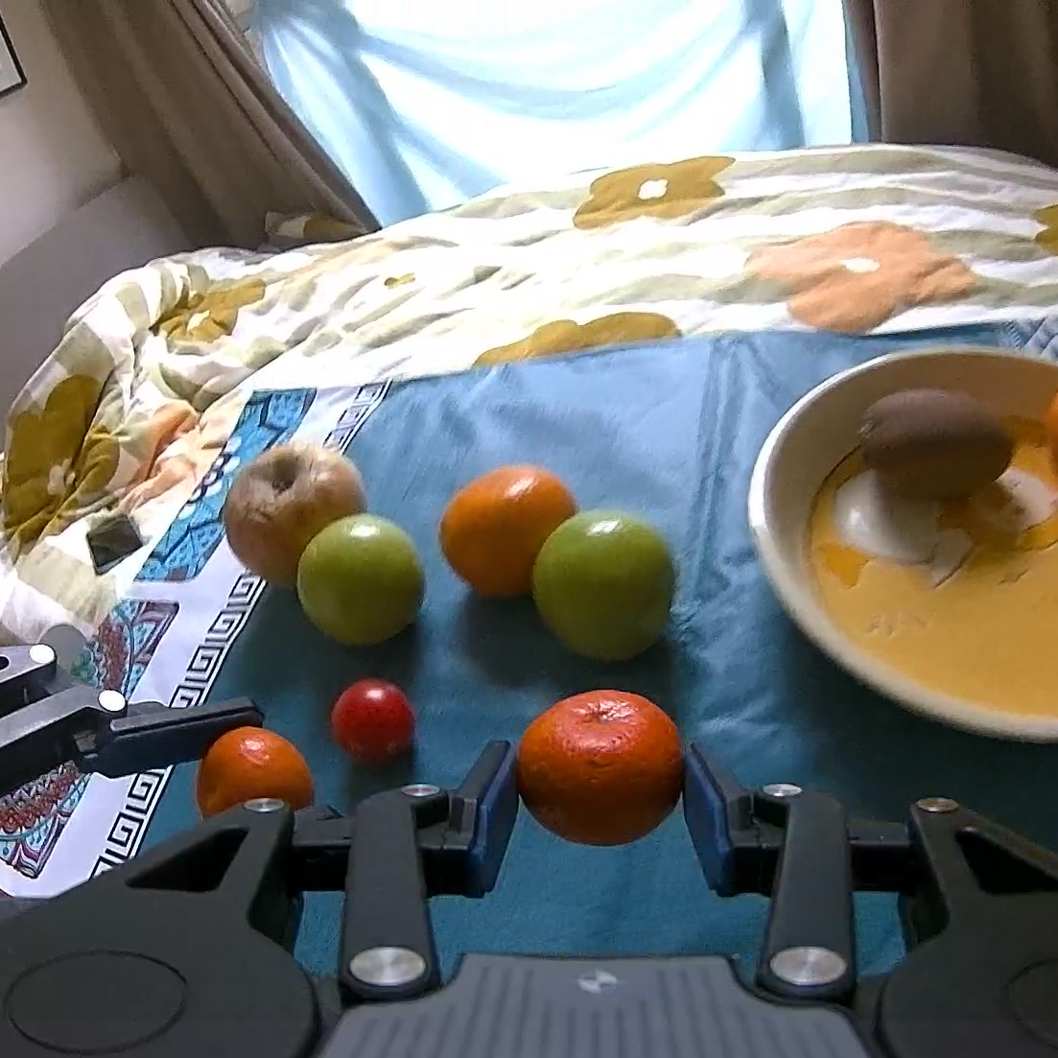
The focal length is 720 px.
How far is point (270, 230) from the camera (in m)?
1.577
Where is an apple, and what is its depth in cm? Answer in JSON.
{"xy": [289, 495], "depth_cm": 31.0}
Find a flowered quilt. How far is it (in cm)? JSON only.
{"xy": [854, 240], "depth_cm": 83.0}
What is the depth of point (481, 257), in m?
1.089
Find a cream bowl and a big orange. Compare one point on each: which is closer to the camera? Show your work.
Cream bowl: at (816, 434), depth ≈ 29.1 cm
Big orange: at (598, 764), depth ≈ 13.4 cm
Comparison: 13.4 < 29.1
Closer to the camera: big orange
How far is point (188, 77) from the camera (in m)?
1.185
